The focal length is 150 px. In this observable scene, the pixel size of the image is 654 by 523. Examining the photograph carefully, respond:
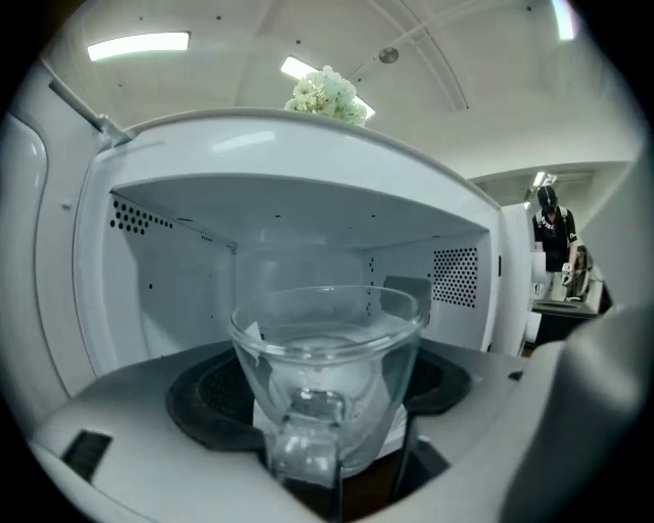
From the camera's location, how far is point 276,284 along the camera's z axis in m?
0.308

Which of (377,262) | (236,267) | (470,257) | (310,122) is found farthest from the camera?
(377,262)

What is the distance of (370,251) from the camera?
0.339 meters

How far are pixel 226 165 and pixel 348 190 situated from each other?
54 mm

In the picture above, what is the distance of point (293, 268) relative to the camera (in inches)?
12.49

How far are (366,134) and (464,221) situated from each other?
0.325 ft

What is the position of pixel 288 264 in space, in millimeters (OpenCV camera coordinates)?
(-78, 6, 314)

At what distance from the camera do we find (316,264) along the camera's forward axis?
1.087 feet

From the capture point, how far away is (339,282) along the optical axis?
1.148ft

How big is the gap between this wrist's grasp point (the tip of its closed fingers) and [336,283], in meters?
0.238

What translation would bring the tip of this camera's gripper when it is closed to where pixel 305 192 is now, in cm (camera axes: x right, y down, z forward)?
(-1.9, -8.9, -3.5)

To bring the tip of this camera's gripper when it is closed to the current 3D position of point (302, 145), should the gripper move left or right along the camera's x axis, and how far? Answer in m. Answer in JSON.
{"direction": "left", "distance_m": 0.018}

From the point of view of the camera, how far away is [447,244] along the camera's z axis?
162 millimetres

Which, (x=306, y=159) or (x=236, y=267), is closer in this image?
(x=306, y=159)

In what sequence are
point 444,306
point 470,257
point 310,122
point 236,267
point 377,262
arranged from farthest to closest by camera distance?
point 377,262, point 236,267, point 444,306, point 470,257, point 310,122

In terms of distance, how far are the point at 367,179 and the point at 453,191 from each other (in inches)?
2.95

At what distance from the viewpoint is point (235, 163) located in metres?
0.051

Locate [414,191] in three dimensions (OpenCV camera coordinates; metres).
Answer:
(0.049, -0.039, 0.074)

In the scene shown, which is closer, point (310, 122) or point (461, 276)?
point (310, 122)

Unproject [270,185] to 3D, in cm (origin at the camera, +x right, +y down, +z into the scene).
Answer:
(-3.1, -4.2, 7.8)

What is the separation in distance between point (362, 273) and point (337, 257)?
0.073 m

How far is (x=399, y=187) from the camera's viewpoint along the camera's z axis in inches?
2.81

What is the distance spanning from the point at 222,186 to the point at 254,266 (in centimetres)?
26.0

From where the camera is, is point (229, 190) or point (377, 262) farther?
point (377, 262)

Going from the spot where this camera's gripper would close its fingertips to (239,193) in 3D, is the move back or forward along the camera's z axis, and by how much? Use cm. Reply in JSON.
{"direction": "back", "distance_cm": 4.6}

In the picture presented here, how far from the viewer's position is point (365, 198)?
0.078 metres

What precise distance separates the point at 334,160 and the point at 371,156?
0.021 meters
